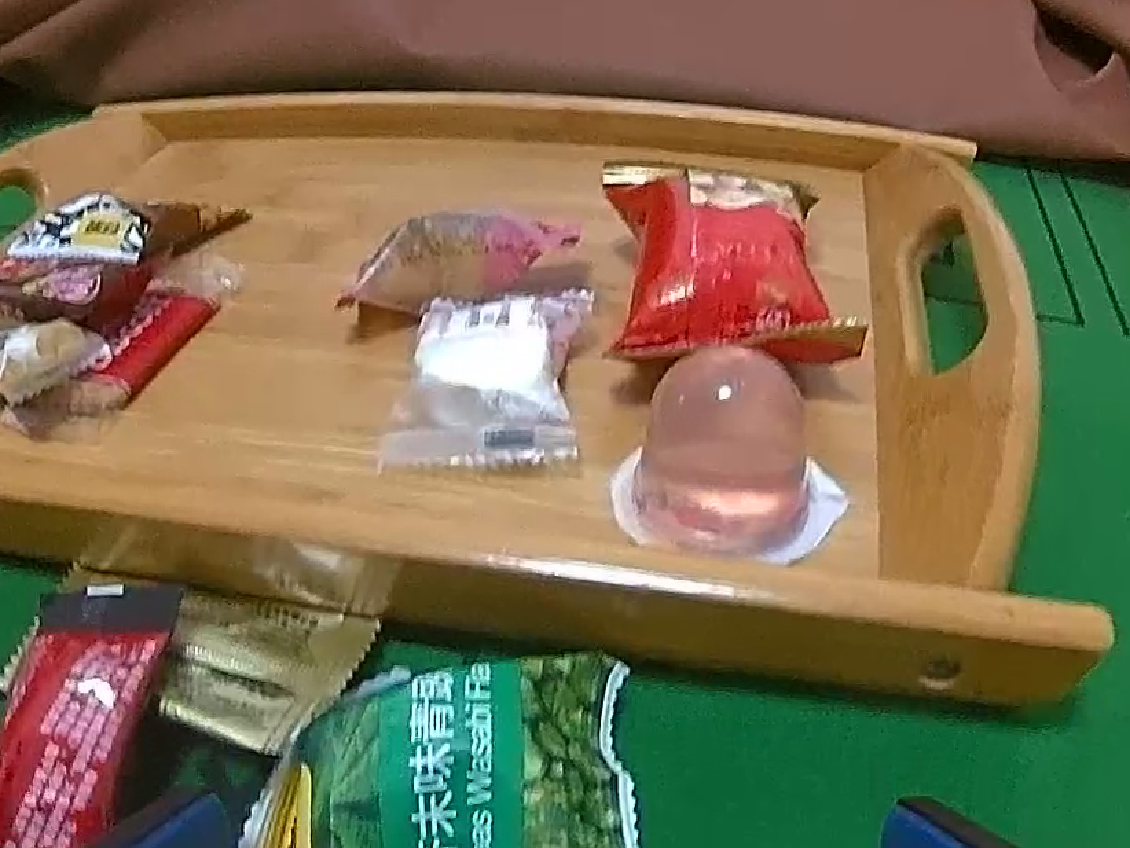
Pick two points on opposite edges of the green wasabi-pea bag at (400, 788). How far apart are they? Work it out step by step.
Actual size ~ 6.2 cm
Edges: (267, 787), (634, 791)
Size in the image = sqrt((634 - 267)**2 + (791 - 787)**2) = 367 px
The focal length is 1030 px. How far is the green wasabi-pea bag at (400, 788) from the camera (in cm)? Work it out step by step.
Depth = focal length * actual size / size in the image = 1030 * 6.2 / 367 = 17.4 cm
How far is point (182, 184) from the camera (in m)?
0.37
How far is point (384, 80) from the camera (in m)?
0.43
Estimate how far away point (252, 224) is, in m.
0.33
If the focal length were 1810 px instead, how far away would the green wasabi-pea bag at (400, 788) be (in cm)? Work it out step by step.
Depth = focal length * actual size / size in the image = 1810 * 6.2 / 367 = 30.6 cm
